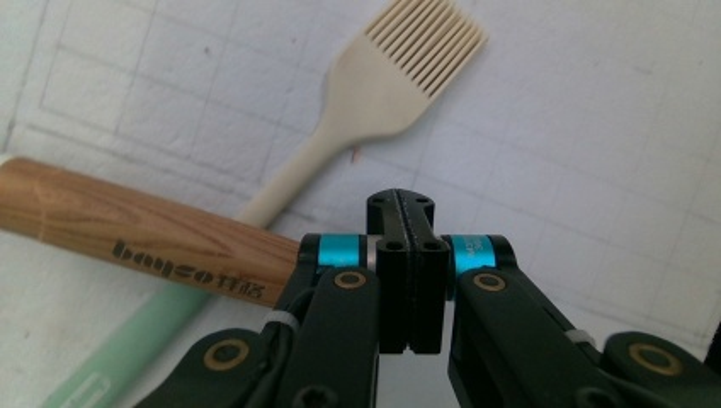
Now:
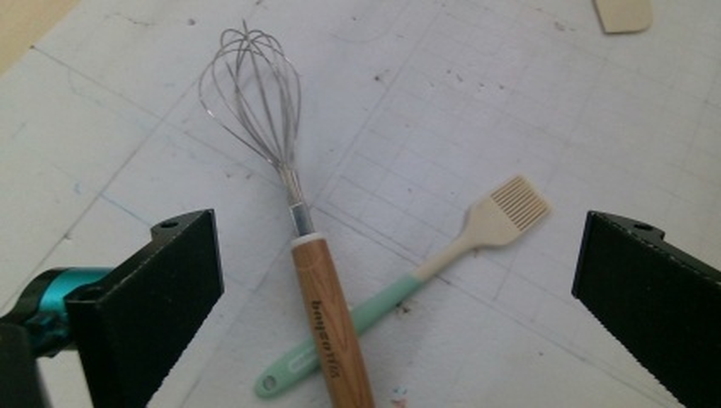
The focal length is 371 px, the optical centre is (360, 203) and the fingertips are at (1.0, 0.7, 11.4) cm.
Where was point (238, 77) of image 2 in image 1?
out of view
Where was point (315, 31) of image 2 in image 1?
out of view
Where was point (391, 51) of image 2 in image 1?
out of view
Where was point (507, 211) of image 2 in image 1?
[401, 62]
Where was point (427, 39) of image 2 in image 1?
out of view
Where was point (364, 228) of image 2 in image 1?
[135, 148]
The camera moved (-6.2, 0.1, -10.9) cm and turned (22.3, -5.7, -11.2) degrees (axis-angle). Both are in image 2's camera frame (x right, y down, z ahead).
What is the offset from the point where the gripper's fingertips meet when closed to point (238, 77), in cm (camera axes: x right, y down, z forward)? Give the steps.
Match in image 1: out of view, so can't triangulate
Depth by eye ≈ 27.0 cm
Right of the camera = (x − centre x) × depth / focal length = (238 − 360) × 27.0 / 371 = -8.9 cm
Down from the camera = (y − centre y) × depth / focal length = (77 − 203) × 27.0 / 371 = -9.2 cm
From the fingertips = (right, down, depth) − fingertips = (-8.9, -9.2, 27.0) − (1.0, 0.7, 11.4) = (-9.9, -9.9, 15.6) cm
Would closing now pinch that exact spot? no
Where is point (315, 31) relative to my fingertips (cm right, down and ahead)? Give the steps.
Match in image 1: out of view, so can't triangulate
Depth by eye ≈ 28.2 cm
Right of the camera = (x − centre x) × depth / focal length = (315 − 360) × 28.2 / 371 = -3.4 cm
Down from the camera = (y − centre y) × depth / focal length = (31 − 203) × 28.2 / 371 = -13.1 cm
From the fingertips = (right, down, depth) − fingertips = (-3.4, -13.1, 28.2) − (1.0, 0.7, 11.4) = (-4.4, -13.8, 16.8) cm
Would closing now pinch that exact spot? no
